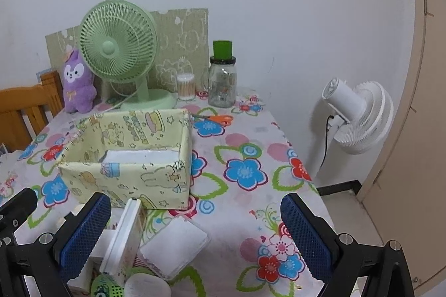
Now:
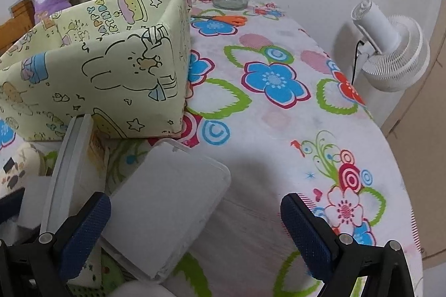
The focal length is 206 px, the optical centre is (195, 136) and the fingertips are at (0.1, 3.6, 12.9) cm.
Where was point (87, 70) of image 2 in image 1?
[143, 177]
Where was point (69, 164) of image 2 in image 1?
[126, 227]
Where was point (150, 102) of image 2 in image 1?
[173, 193]
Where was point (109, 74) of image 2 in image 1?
[154, 180]
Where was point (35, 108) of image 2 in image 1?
[102, 188]
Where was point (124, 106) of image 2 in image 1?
[159, 194]
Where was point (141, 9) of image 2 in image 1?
[161, 123]
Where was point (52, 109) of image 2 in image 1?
[115, 191]
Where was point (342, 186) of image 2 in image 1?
[280, 234]
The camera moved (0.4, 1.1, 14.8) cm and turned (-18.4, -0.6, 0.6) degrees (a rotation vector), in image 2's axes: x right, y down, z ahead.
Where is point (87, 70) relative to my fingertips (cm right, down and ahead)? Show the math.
Match in image 1: (143, 177)
Lens distortion: too large to triangulate
Estimated depth ≈ 11.0 cm
Right of the camera ≈ -6.7 cm
Down from the camera ≈ -4.1 cm
Offset = (right, down, depth) − fingertips = (-6.7, -4.1, 11.0) − (0.1, 3.6, 12.9) = (-6.8, -7.7, -1.9) cm
If I closed now, would that point be between the fingertips? no
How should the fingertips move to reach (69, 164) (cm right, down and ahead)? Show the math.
Match in image 1: (126, 227)
Lens distortion: too large to triangulate
Estimated depth ≈ 11.3 cm
Right of the camera ≈ -8.0 cm
Down from the camera ≈ 1.8 cm
Offset = (right, down, depth) − fingertips = (-8.0, 1.8, 11.3) − (0.1, 3.6, 12.9) = (-8.1, -1.8, -1.6) cm
If I closed now, would that point be between the fingertips? no
